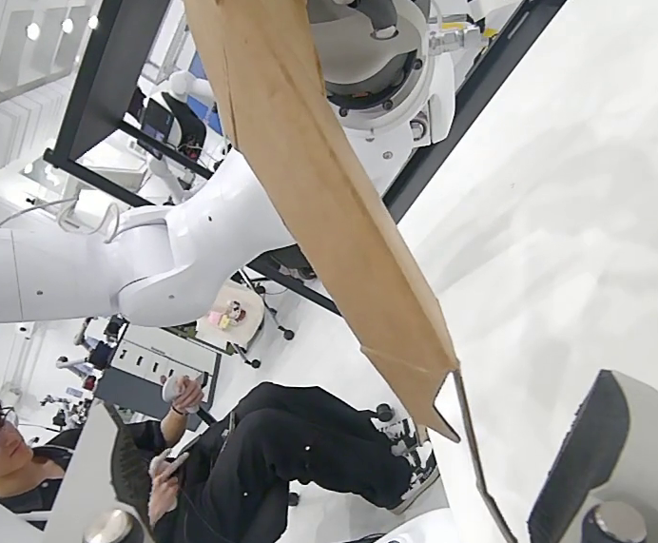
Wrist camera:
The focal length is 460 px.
Which sits in front relative to the camera, the point at x=653, y=307 or the point at x=328, y=336? Answer in JSON.

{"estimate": "point at x=653, y=307"}

How far apart are the point at x=354, y=111 and the point at x=28, y=44 in real space, point to point? In cm, please. Answer in JSON.

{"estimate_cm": 585}

How far does the camera sit from the point at x=340, y=359? In cm, please. Answer in JSON.

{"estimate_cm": 179}

Tell me the distance between the point at x=386, y=455 and the point at x=316, y=342. In cm, please. Answer in JSON.

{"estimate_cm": 112}

What's the distance from my viewpoint to the point at x=28, y=44? In cm, please. Answer in JSON.

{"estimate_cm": 494}

How far do you reckon the point at x=340, y=359 is from the point at x=653, y=307? In cm, please. Answer in JSON.

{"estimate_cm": 159}

Determine whether the point at x=316, y=342 or the point at x=354, y=111 is closer to the camera. Answer in JSON.

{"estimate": "point at x=354, y=111"}

Distance of the point at x=386, y=455 from the lens? In cm, please. Answer in JSON.

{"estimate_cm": 99}

